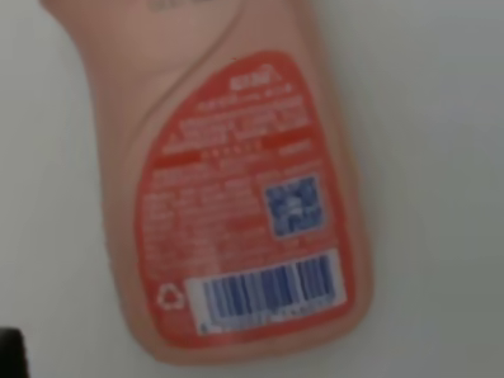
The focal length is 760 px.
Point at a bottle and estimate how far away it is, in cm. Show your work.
Pixel: (220, 149)
Edges: (96, 125), (328, 75)
Apparent span = √((328 − 96)² + (125 − 75)²) = 237 px
Physical span ≈ 4.8 cm
Depth = focal length × physical span / apparent span = 760 × 4.8 / 237 = 15.4 cm
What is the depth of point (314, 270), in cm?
15.6
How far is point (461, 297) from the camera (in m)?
0.19
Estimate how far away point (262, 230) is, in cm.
15.2
